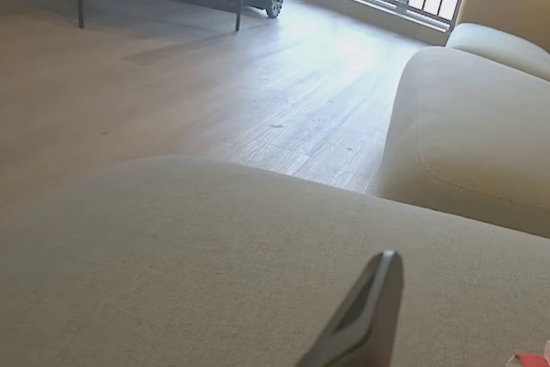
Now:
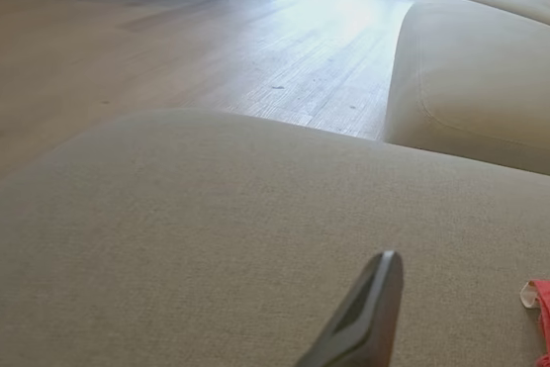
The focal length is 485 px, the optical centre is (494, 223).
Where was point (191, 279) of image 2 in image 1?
[181, 342]
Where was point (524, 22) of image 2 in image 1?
[522, 76]
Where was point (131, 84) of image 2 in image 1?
[131, 116]
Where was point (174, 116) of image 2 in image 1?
[175, 165]
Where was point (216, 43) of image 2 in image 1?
[219, 79]
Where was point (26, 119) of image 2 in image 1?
[23, 146]
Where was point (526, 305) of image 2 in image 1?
out of view
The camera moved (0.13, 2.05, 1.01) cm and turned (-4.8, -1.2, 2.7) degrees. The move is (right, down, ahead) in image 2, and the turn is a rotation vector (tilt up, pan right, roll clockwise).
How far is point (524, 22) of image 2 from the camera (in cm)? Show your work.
Match in image 1: (522, 76)
Lens distortion: small
With the camera's turn undone = (522, 76) rotated by (4.8, 1.2, -2.7) degrees = (525, 29)
Parallax in y = 29 - 22 = 7 px, too small to triangulate
Estimated depth ≈ 149.6 cm
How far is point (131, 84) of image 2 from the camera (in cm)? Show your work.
Match in image 1: (131, 116)
Lens distortion: too large to triangulate
Estimated depth ≈ 121.6 cm
